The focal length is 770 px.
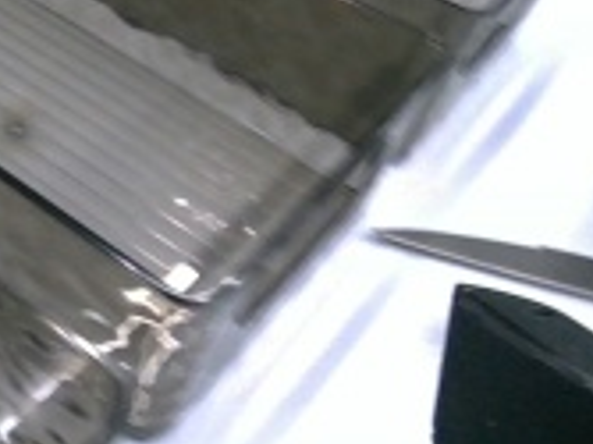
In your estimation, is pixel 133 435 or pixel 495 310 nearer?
pixel 495 310

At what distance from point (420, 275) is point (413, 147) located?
75 millimetres

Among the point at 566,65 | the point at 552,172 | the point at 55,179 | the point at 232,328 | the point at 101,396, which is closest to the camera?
the point at 101,396

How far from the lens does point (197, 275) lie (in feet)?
0.929

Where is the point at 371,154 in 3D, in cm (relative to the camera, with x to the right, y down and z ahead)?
(2.1, -2.0, 25.2)

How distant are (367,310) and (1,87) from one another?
0.593 ft

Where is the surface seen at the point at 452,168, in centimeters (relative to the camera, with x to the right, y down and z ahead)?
(6.5, -2.3, 36.6)

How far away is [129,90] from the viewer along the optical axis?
343mm

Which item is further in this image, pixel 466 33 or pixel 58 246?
pixel 466 33

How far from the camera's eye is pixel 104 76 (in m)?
0.344

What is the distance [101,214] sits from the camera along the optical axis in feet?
0.955

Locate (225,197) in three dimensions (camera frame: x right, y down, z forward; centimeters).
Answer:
(-2.9, -1.0, 31.4)

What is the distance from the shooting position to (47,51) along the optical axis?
0.346m

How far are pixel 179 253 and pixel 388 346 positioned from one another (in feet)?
0.271

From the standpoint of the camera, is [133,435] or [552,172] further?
[552,172]

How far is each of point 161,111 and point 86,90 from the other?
0.114 feet

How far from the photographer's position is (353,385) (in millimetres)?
273

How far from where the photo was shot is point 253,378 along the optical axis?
0.262 metres

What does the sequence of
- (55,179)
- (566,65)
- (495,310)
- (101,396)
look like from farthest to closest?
(566,65) > (55,179) > (101,396) > (495,310)

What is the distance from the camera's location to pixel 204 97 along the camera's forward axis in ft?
1.152

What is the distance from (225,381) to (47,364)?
0.318 feet

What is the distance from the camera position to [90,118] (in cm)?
32.4

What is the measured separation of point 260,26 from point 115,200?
0.321 feet
